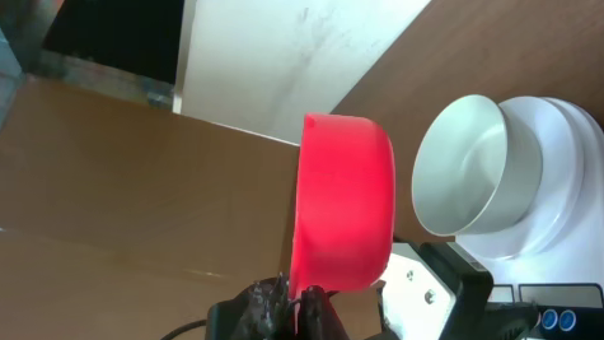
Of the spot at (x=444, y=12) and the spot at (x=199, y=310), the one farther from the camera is the spot at (x=199, y=310).
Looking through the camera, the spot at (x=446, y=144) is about 39.2 centimeters away.
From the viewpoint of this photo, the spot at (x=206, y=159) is 113.7 centimeters away.
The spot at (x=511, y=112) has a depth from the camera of 35.7 centimeters.
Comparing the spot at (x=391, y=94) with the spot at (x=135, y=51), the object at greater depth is the spot at (x=135, y=51).
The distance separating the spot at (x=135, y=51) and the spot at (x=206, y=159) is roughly 34.4 centimeters.
